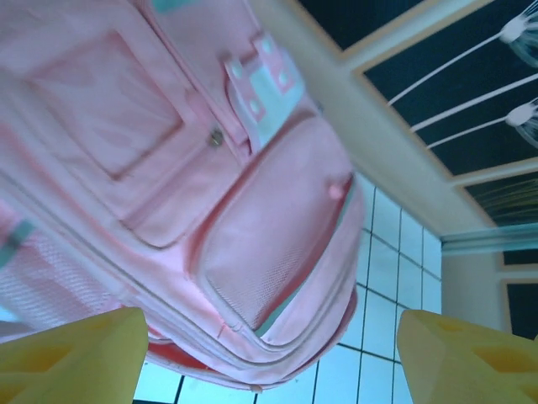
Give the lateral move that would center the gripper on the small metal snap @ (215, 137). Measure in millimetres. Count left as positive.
+43
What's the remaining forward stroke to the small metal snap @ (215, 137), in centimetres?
19
